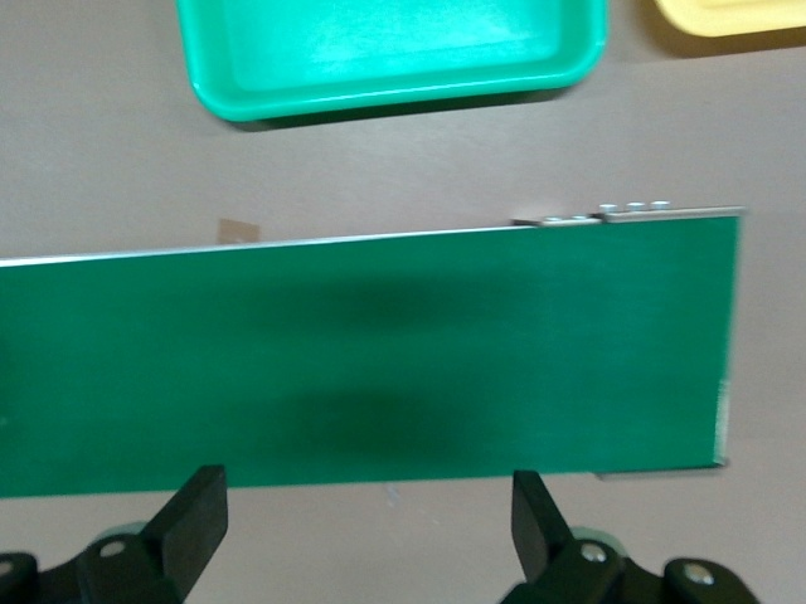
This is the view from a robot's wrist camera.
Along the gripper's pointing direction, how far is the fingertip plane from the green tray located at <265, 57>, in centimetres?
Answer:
17.6 centimetres.
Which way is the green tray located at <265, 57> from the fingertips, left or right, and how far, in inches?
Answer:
3.1 inches to the left.
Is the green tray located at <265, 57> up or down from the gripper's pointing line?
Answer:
Up.
